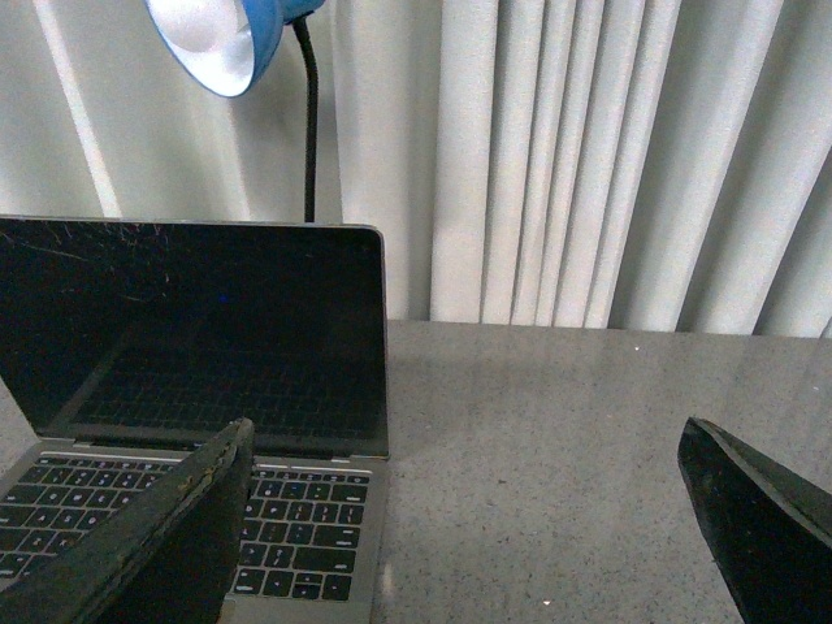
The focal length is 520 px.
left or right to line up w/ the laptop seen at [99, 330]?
Left for the laptop seen at [99, 330].
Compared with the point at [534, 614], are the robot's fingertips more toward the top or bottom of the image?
The robot's fingertips are closer to the top edge than the point at [534, 614].
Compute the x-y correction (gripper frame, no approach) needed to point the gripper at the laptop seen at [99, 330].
Move the gripper 235 mm left and 121 mm down.
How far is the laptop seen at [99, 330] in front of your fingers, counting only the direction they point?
That'd be 236 mm.
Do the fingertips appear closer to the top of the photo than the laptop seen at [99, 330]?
No.
